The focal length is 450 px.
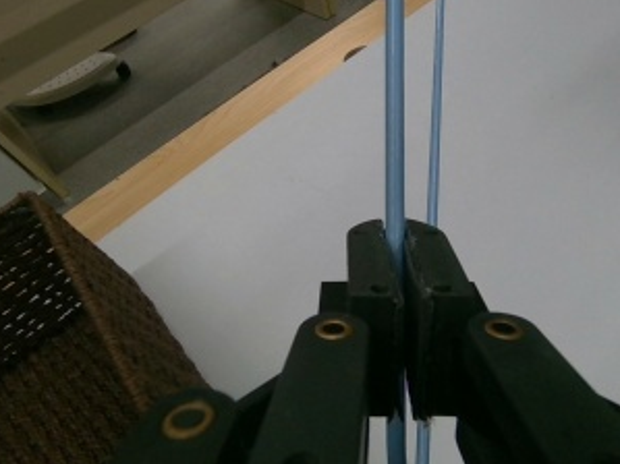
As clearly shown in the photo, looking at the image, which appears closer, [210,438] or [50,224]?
[210,438]

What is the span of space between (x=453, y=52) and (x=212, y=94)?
3.837 ft

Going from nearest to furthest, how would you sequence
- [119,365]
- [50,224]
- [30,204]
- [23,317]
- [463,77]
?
[119,365], [50,224], [30,204], [23,317], [463,77]

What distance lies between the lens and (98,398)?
34.7 cm

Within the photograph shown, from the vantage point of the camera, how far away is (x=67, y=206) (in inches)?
54.67

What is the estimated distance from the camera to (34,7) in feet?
3.822

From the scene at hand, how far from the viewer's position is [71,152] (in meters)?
1.532

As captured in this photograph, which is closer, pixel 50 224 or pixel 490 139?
pixel 50 224

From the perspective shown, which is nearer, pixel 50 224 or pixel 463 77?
pixel 50 224

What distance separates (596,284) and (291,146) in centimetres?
29.4

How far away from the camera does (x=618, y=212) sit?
12.54 inches

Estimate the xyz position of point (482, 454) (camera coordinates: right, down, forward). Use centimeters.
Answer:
(2.7, 3.5, 6.8)

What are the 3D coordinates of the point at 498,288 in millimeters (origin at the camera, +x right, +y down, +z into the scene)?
(136, 41, 312)

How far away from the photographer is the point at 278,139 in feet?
1.517

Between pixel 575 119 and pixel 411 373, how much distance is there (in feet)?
1.274

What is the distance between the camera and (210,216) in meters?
0.426

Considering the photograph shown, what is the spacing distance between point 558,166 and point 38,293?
0.432m

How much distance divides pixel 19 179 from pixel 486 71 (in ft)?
4.328

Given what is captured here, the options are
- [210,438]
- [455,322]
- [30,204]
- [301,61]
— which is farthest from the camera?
[301,61]

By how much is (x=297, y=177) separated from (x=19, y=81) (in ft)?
3.736

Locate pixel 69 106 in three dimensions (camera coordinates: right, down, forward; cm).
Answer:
(-87.3, -45.9, 170.0)

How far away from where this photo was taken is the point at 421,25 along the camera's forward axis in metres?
0.512

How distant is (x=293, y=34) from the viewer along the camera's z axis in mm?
1589
